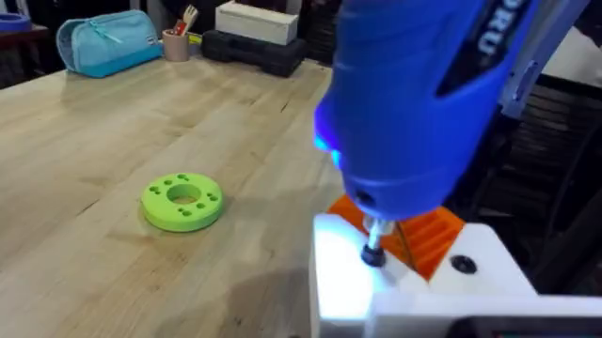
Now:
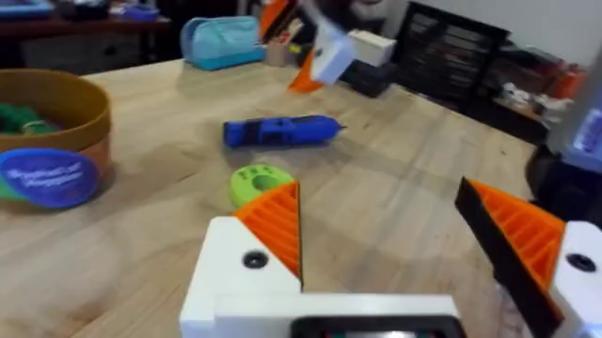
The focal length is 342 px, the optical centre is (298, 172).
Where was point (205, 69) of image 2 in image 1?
[95, 77]
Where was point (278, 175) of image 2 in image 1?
[197, 180]
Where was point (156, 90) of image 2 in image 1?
[36, 112]
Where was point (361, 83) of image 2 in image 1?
[271, 64]
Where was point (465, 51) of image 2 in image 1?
hidden
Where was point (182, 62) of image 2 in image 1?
[65, 73]
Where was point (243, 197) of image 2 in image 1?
[159, 215]
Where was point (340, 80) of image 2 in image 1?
[250, 64]
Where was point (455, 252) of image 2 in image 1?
hidden
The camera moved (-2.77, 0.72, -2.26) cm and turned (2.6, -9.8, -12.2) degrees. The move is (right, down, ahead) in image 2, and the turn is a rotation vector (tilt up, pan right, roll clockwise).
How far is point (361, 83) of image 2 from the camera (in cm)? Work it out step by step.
Match in image 1: (271, 64)
Lens distortion: small
With the camera's turn undone = (271, 64) rotated by (-2.6, 9.8, 12.2) degrees = (351, 83)
Shift in x = 351 - 361 = -10 px
Pixels from centre = 351 - 298 = 53 px
Depth = (focal length * move right - pixels from centre * move ahead) / shift = (342 * (-2.77) - 53 * (-2.26)) / (-10) = (-947.34 - (-119.78)) / (-10) = -827.56 / (-10) = 82.8 cm
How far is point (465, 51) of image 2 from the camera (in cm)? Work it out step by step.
Match in image 1: hidden, so can't triangulate
Depth ~ 141.9 cm
